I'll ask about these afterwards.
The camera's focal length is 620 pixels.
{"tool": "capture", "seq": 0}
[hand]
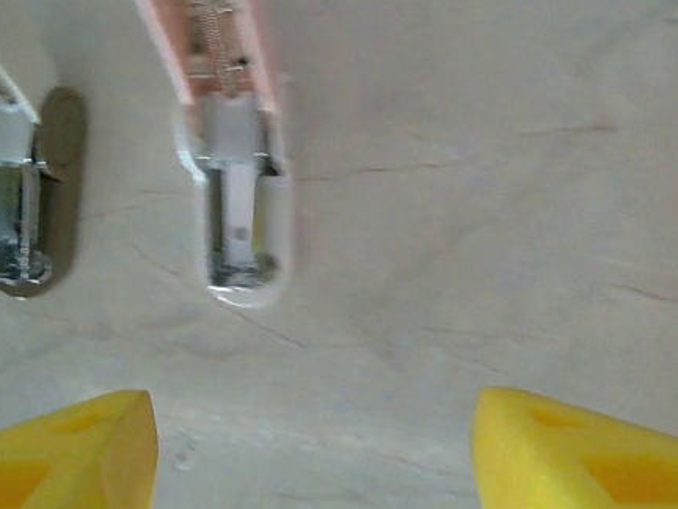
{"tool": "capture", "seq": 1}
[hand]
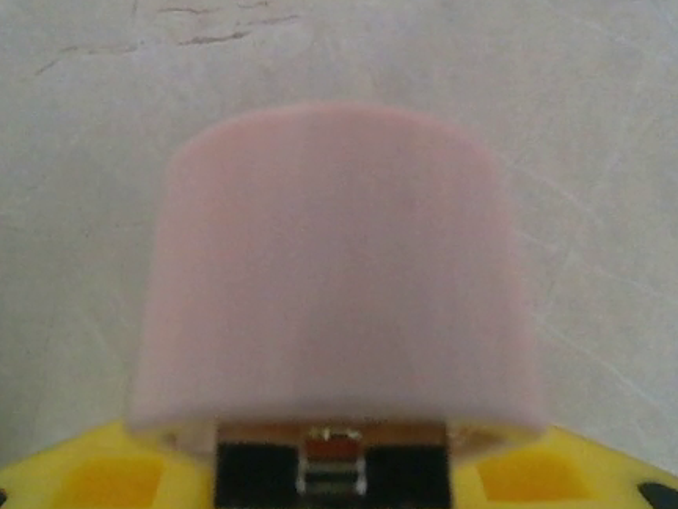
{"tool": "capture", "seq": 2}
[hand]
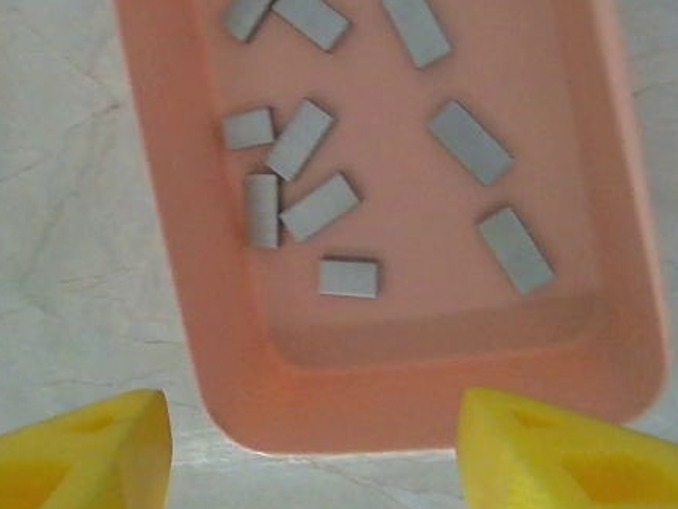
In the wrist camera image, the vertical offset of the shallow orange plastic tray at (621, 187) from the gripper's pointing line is 2 mm up.
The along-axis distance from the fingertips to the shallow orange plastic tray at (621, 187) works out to 77 mm.
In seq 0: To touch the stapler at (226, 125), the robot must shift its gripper 21 mm left, 16 mm up and 84 mm forward.
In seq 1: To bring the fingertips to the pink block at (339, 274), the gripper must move 2 mm right, 38 mm up and 17 mm back.
